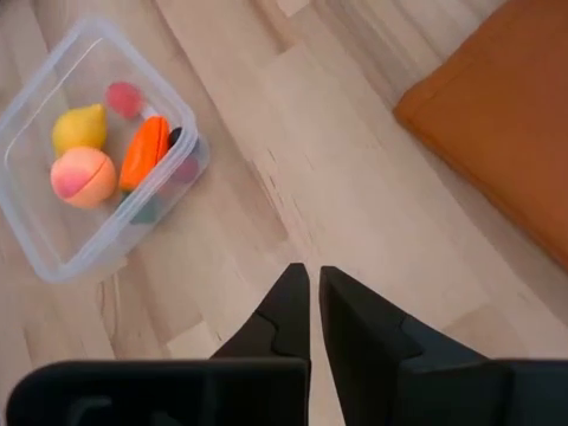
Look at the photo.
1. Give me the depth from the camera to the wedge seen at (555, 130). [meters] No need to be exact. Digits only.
0.25
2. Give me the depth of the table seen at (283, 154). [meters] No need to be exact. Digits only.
0.31
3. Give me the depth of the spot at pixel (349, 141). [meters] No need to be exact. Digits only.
0.29
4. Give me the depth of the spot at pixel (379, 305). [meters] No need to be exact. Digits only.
0.08
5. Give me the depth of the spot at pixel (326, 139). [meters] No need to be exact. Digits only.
0.30
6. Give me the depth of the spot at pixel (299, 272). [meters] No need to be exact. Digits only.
0.10
